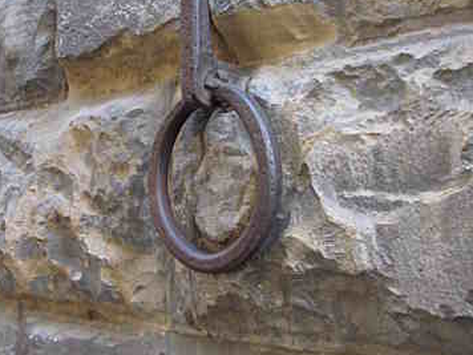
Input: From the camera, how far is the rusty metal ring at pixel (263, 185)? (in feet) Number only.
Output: 4.0
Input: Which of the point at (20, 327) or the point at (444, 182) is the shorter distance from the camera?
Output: point at (444, 182)
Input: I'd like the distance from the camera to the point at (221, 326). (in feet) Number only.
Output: 4.4
